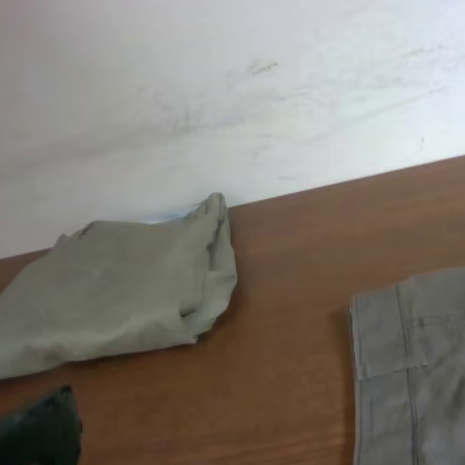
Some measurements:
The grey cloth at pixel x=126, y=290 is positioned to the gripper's left.
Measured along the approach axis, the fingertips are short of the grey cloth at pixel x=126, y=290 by 32.9 cm.
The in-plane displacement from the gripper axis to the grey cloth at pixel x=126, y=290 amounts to 18.0 cm to the left and 17.3 cm down.
